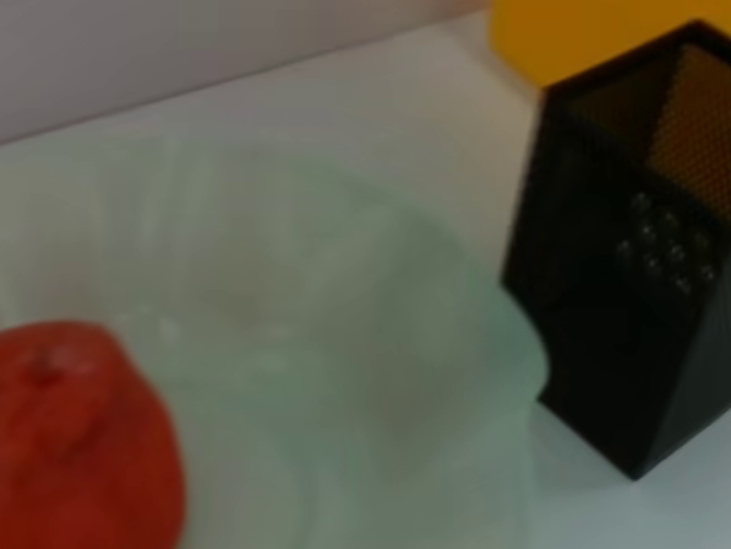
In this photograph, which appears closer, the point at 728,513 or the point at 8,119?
the point at 728,513

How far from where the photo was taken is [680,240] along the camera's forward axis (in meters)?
0.297

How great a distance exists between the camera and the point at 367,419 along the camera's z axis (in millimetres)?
360

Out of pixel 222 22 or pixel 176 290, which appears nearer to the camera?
pixel 176 290

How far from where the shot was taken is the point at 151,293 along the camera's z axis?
38.5 centimetres

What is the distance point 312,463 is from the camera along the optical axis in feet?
1.151

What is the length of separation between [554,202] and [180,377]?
0.451 ft

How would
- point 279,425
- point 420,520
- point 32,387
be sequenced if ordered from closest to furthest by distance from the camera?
point 32,387 → point 420,520 → point 279,425

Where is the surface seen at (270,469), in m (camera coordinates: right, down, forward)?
(-0.030, 0.061, 0.349)

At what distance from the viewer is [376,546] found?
12.76 inches

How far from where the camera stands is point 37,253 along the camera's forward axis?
36.8 centimetres

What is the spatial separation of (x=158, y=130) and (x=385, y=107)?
0.098m

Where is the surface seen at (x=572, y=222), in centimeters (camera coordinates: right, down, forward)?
(6.1, -1.6, 32.8)

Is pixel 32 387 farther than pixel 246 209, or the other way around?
pixel 246 209

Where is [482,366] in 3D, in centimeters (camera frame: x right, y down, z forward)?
(3.5, 2.7, 32.8)

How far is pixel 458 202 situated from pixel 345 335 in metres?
0.106

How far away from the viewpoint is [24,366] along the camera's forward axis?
278 mm

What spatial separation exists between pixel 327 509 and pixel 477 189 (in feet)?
0.565

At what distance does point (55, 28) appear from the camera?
0.441 m

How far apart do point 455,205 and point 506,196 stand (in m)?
0.023

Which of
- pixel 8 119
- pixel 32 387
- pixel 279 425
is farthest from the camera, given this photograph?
pixel 8 119

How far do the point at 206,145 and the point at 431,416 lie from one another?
12.0 cm

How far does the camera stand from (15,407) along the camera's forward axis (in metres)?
0.271
